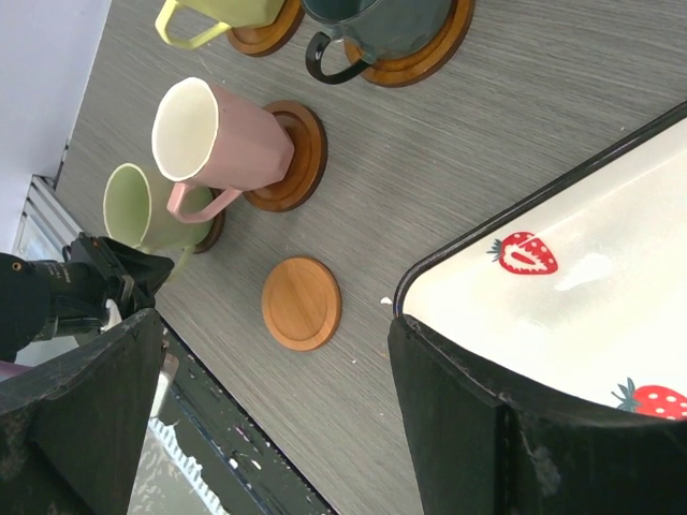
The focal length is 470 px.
How far must you still advance to be level with the tray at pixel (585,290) (centimetres)? Round it. Leave out the unit.
=> 10
Does the end effector need a leftward or rightward shift to align with the tray?
=> right
